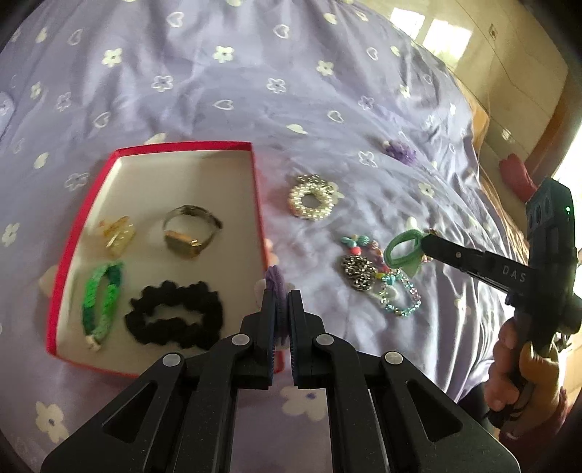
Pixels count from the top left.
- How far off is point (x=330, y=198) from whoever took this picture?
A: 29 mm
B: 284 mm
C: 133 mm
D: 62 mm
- B
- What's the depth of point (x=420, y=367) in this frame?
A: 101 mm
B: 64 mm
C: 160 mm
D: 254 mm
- C
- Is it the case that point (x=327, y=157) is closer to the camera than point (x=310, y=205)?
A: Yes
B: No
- B
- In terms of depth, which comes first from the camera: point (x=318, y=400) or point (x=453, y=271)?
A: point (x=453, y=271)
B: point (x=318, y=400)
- B
